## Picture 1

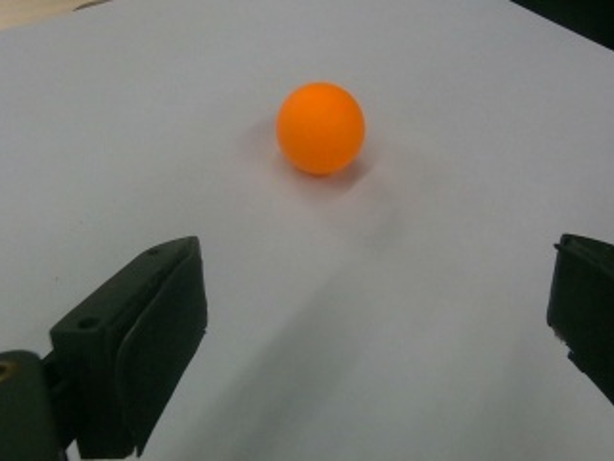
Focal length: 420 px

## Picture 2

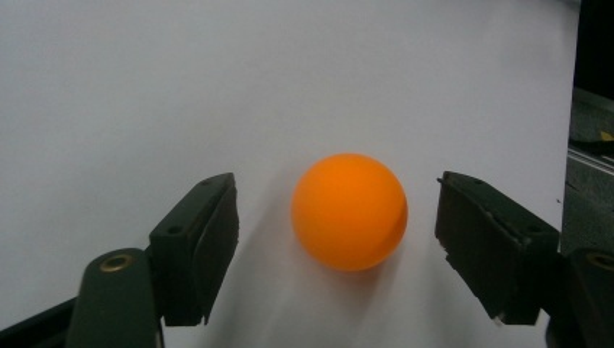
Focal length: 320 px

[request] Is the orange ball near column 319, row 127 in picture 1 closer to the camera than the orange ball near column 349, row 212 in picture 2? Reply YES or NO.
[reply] NO
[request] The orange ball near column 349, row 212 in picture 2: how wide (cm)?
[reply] 3.8 cm
